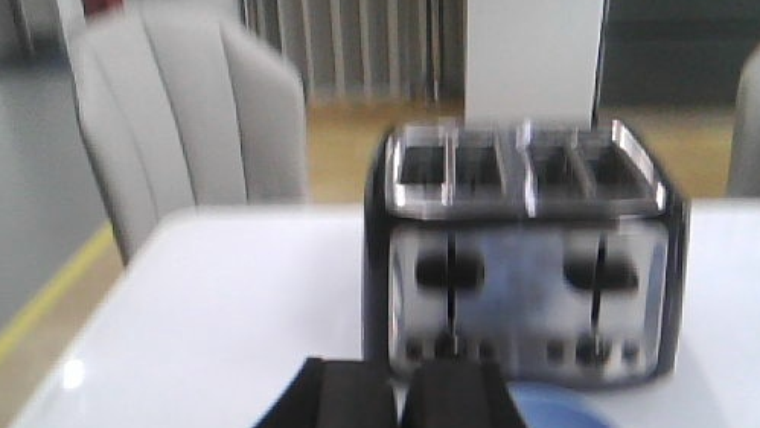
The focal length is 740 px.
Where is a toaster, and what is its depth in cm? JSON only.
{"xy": [526, 244], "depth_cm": 56.7}
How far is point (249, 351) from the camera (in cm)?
71.1
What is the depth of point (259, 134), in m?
1.676
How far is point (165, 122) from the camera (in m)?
1.586
